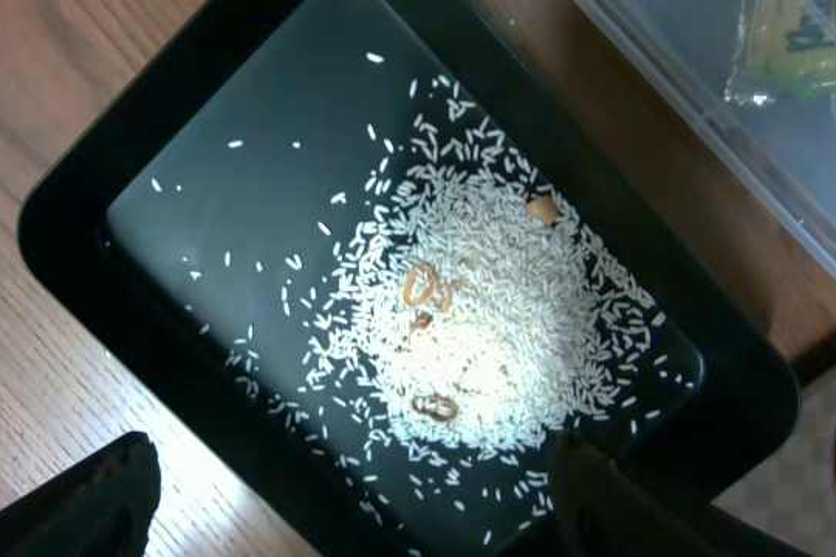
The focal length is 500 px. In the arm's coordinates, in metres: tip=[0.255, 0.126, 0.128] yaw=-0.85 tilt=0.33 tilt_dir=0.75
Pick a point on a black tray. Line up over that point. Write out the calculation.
Black tray: pixel (102, 260)
Spot straight below the gripper: (349, 317)
Offset right in the picture ≈ -0.114 m
Offset up in the picture ≈ 0.025 m
Picture right, in the arm's axes = (cos(yaw), sin(yaw)) = (cos(-0.85), sin(-0.85)) = (0.660, -0.751)
Picture up, in the arm's axes = (-sin(yaw), cos(yaw)) = (0.751, 0.660)
Move = offset right × picture right + offset up × picture up = -0.114 × (0.660, -0.751) + 0.025 × (0.751, 0.660) = (-0.056, 0.102) m
New position = tip + move = (0.255, 0.126) + (-0.056, 0.102) = (0.199, 0.228) m
Distance to move = √((-0.056)² + 0.102²) = 0.116 m
Lined up to begin with (within 0.02 m)? 0.116 ≥ 0.02, so no
